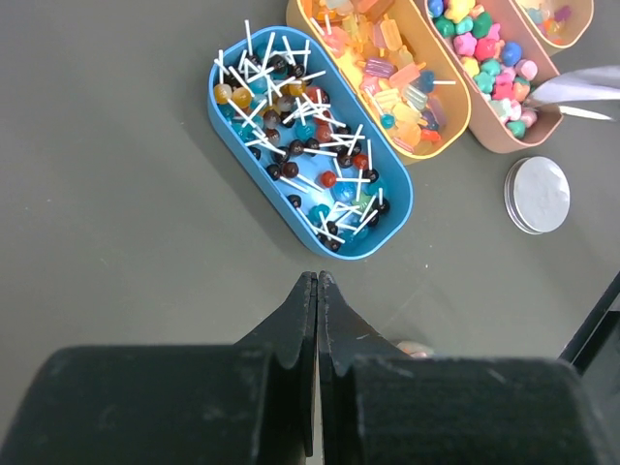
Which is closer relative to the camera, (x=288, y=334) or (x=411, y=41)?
(x=288, y=334)

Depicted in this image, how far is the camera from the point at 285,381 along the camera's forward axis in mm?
43

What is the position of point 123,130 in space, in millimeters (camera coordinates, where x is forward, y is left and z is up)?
(288, 147, 79)

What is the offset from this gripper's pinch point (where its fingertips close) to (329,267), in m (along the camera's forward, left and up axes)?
(0.188, -0.012, -0.012)

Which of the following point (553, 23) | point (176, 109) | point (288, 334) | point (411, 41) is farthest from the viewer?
point (553, 23)

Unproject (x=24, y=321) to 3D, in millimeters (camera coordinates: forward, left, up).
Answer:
(260, 201, -61)

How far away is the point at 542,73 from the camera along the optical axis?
387 millimetres

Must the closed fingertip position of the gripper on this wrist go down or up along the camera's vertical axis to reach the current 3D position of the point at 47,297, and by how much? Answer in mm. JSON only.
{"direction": "down", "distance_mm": 27}

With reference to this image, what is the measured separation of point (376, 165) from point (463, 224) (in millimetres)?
122

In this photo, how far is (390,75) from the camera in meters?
0.353

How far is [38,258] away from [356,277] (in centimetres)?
24.8

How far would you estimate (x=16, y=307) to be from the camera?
25.9 cm

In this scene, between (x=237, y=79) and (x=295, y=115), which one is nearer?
(x=237, y=79)

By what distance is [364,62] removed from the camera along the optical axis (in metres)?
0.346

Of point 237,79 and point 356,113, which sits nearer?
point 237,79

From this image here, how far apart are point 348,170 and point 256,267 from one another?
118 mm

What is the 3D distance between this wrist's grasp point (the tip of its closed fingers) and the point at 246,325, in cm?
18.0

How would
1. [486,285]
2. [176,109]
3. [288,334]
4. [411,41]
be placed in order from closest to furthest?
[288,334], [176,109], [411,41], [486,285]

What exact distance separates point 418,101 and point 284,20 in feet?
0.473

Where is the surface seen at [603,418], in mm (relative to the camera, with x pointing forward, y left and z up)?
(436, -336, -216)

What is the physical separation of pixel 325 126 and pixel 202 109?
10.3cm

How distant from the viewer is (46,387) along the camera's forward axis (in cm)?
3.3

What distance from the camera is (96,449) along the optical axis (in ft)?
0.096

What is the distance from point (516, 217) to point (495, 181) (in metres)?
0.045

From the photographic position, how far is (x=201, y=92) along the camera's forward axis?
30.8 centimetres

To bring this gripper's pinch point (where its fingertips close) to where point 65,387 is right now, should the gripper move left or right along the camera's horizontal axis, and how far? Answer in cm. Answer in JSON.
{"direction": "left", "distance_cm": 2.2}

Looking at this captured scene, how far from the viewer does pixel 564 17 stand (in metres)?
0.432
